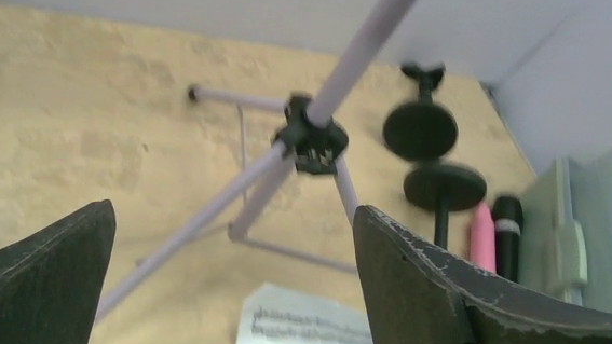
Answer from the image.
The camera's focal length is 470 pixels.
**does the tripod leg seen at (x=271, y=160) fall within 40 cm of gripper tips
Answer yes or no.**
yes

